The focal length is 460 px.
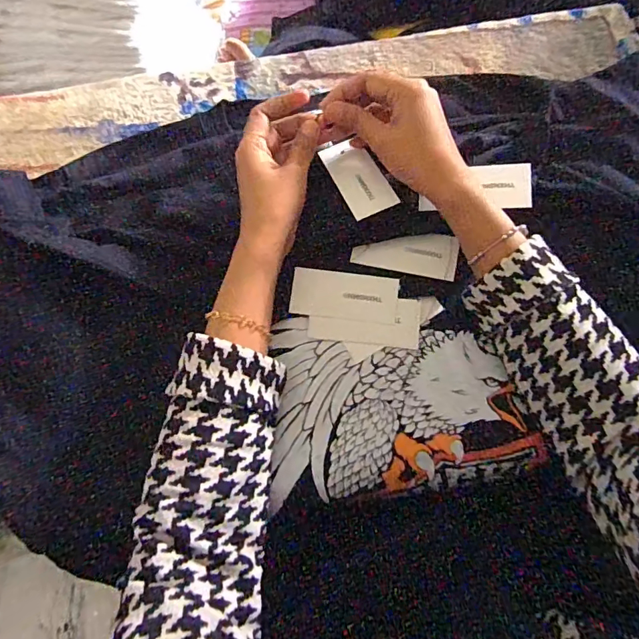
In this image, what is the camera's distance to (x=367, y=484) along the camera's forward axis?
36.7 centimetres

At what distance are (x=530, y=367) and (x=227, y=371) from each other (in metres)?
0.218

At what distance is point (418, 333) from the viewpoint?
38.7 cm

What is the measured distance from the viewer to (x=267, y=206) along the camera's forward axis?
354 mm

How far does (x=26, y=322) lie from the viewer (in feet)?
1.311

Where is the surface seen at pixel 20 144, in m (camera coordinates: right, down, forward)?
(-0.304, -0.180, 0.474)

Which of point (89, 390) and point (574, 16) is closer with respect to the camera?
point (89, 390)

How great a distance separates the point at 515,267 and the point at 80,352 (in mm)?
359

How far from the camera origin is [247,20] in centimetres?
111.0

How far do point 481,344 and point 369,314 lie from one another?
0.315ft

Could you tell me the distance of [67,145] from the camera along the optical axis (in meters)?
0.468

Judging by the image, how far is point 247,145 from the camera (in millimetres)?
363

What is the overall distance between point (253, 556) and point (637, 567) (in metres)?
0.239

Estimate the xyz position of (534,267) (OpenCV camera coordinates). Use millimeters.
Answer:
(150, -37, 315)

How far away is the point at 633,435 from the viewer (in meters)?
0.292

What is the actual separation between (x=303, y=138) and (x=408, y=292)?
0.512ft

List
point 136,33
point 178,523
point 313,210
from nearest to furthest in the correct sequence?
point 178,523 < point 313,210 < point 136,33

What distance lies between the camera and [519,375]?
347 millimetres

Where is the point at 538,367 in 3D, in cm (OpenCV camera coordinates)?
(15.8, 3.3, 33.1)

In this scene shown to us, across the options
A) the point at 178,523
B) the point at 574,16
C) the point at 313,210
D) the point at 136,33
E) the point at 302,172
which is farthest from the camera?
the point at 136,33

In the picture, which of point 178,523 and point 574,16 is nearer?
point 178,523

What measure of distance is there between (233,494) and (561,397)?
0.774 feet

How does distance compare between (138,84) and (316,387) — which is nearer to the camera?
(316,387)
